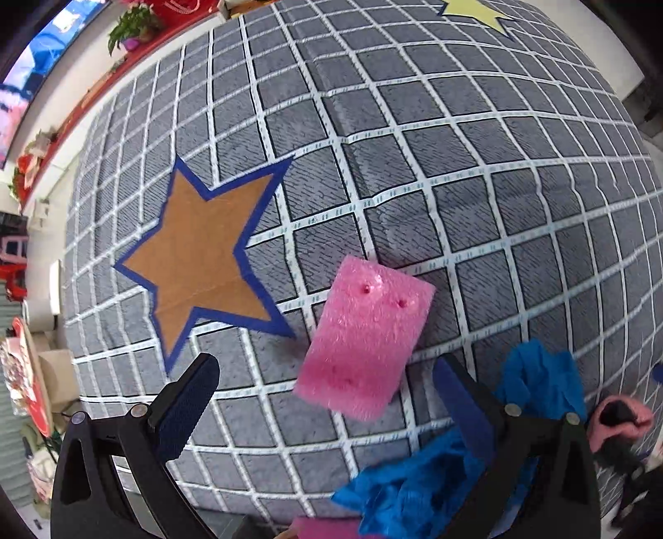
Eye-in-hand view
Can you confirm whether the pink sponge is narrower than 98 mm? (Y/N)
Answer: Y.
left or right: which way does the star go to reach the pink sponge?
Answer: Right.
